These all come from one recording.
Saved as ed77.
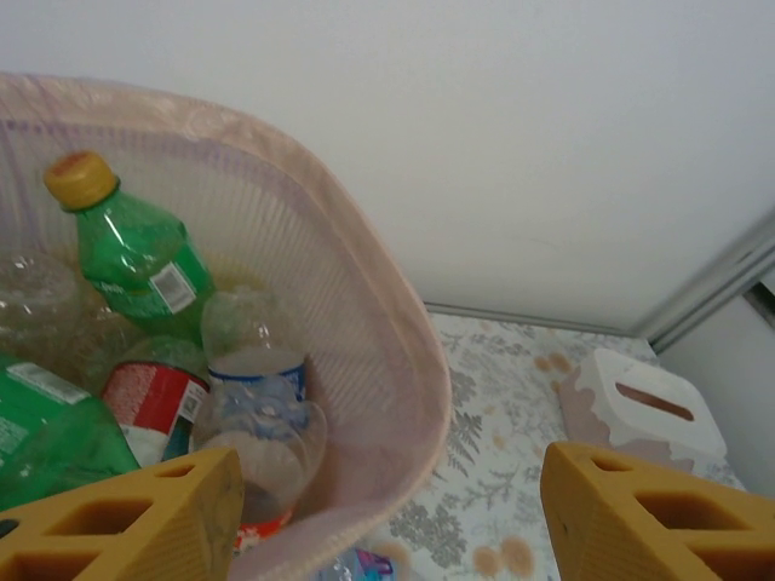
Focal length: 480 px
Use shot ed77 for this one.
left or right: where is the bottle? left
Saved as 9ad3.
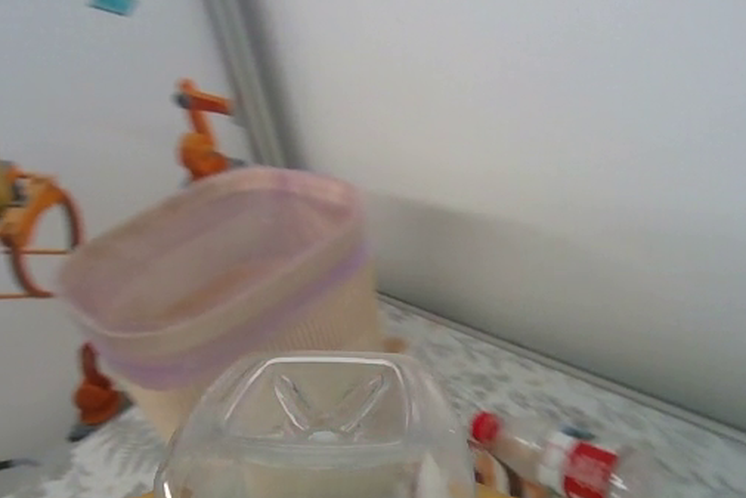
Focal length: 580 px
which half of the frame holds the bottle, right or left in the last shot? right
